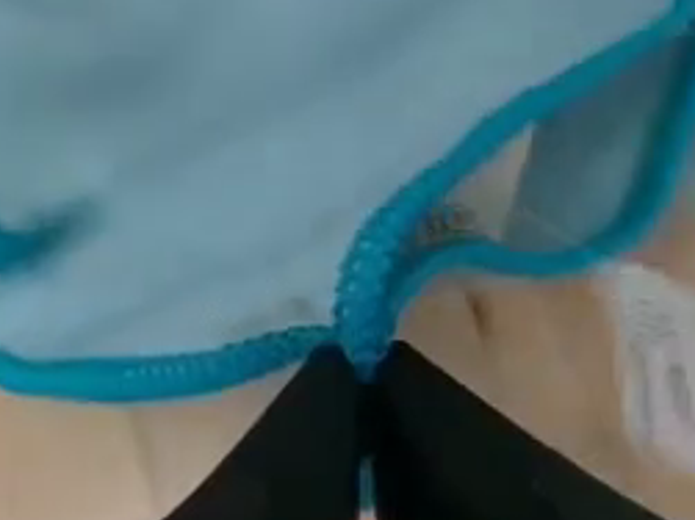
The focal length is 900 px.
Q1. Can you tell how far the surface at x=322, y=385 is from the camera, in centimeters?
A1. 9.1

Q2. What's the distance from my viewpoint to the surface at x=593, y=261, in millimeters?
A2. 187

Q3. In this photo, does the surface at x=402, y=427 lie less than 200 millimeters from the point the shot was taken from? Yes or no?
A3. Yes.

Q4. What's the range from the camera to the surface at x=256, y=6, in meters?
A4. 0.208

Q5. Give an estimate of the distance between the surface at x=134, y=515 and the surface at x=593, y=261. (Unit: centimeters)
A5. 11.0

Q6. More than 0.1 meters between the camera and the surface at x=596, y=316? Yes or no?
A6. Yes.

